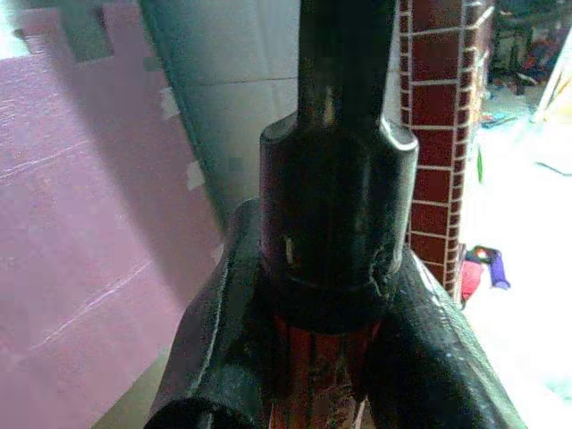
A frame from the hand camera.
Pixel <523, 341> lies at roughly 89 cm from the camera.
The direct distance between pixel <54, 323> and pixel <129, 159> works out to 20 cm.
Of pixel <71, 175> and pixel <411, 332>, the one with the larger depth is pixel <71, 175>.
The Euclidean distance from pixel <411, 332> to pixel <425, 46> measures 39 cm.
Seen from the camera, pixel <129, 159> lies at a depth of 45 cm.
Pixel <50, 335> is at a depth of 39 cm.
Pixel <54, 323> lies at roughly 39 cm from the camera.
